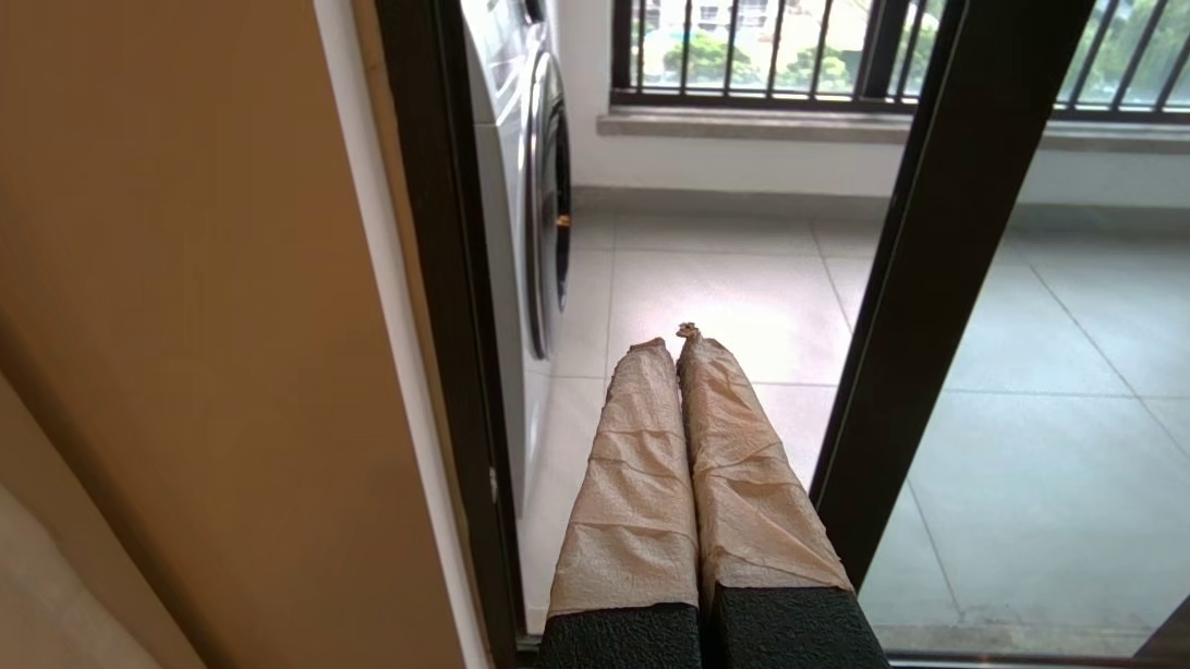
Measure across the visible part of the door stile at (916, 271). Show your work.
Actual size ≈ 8.7 cm
Edges: (875, 255), (977, 295)
Size in the image = √((977 - 875)² + (295 - 255)²) = 110 px
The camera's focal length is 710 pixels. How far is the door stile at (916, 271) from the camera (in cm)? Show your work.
Distance = focal length · actual size / size in the image = 710 · 8.7 / 110 = 56.2 cm
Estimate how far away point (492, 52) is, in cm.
86.5
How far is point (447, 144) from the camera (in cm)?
53.0
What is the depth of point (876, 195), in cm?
224.7
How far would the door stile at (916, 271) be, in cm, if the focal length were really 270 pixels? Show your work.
Distance = focal length · actual size / size in the image = 270 · 8.7 / 110 = 21.4 cm
